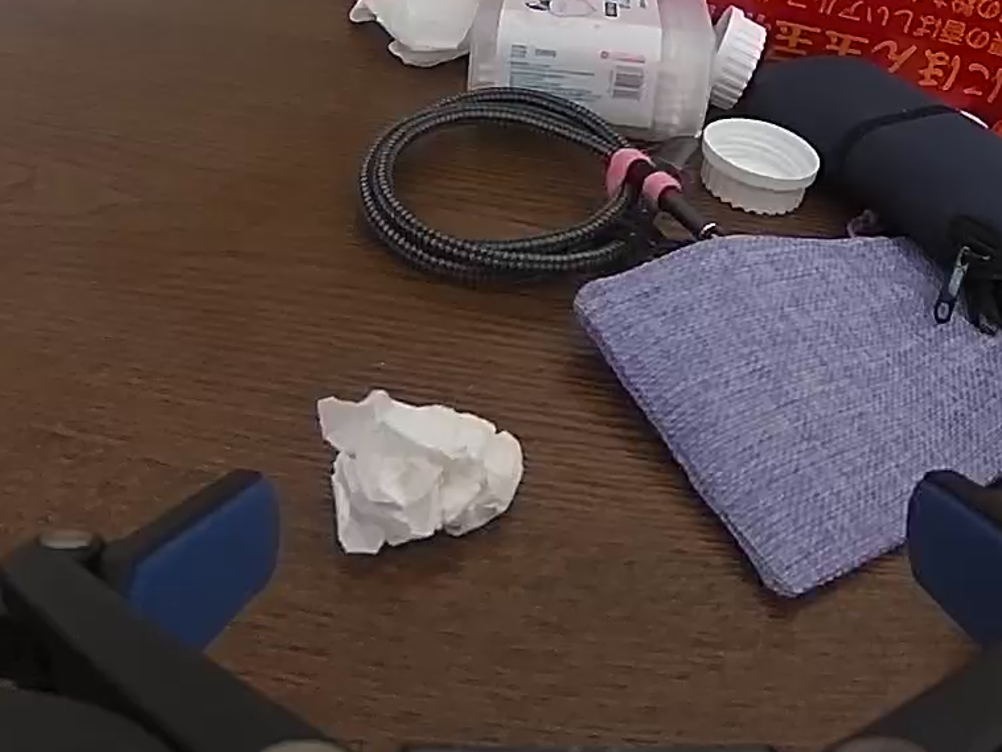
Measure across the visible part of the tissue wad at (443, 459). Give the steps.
True size ~ 4.1 cm
Endpoints: (332, 478), (520, 447)
Apparent size = sqrt((520 - 332)**2 + (478 - 447)**2) = 191 px
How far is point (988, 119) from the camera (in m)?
0.433
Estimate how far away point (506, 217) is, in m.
0.306
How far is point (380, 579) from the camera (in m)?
0.190
